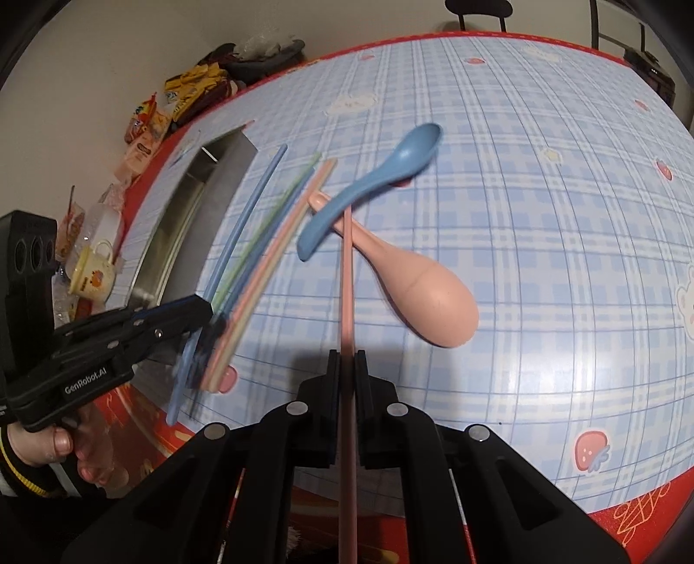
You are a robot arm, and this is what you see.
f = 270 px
camera to the spot at pixel (570, 312) longer than camera to the spot at pixel (455, 179)? Yes or no?
no
Is the spot at pixel (381, 132) less than 30 cm from the camera? Yes or no?
yes
The spot at pixel (473, 394) is how far from the camera (centimetres)?
~12.2 cm
Is the spot at pixel (155, 177) more remote from the camera than the spot at pixel (542, 277)? Yes or no?
yes
depth of the spot at pixel (270, 194)
Give it in centimetres.
~24.6 cm
I'd like to know the distance between the spot at pixel (270, 194) and the spot at pixel (542, 277). Give it in centimetres.
~24.2 cm
